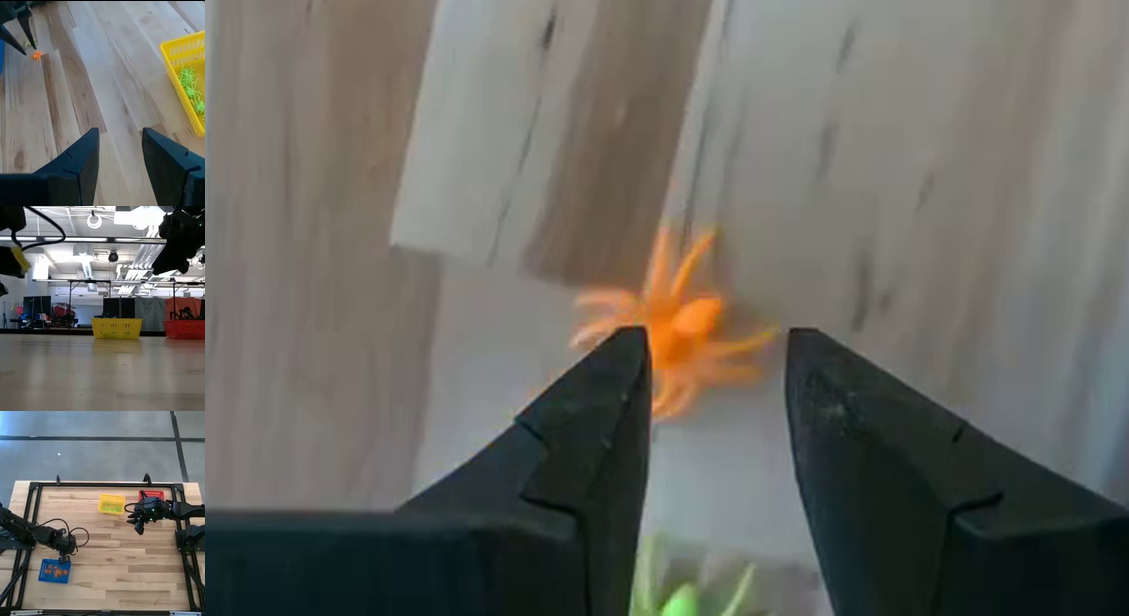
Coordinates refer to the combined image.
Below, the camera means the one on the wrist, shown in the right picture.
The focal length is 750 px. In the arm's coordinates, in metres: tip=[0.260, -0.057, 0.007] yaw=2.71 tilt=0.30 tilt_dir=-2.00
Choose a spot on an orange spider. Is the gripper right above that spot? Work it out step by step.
Orange spider: at (671, 317)
Where the gripper would land: (717, 344)
Gap right in the picture: about -0.008 m
Gap up in the picture: about 0.005 m
Picture right, in the arm's axes = (cos(yaw), sin(yaw)) = (cos(2.71), sin(2.71)) = (-0.908, 0.418)
Picture up, in the arm's axes = (-sin(yaw), cos(yaw)) = (-0.418, -0.908)
Move = gap right * picture right + gap up * picture up = -0.008 * (-0.908, 0.418) + 0.005 * (-0.418, -0.908) = (0.005, -0.008) m
Target = tip + move = (0.260, -0.057) + (0.005, -0.008) = (0.265, -0.065) m
Distance to move = sqrt(0.005^2 + (-0.008)^2) = 0.009 m
Lined up (within 0.02 m)? 0.009 < 0.02, so yes
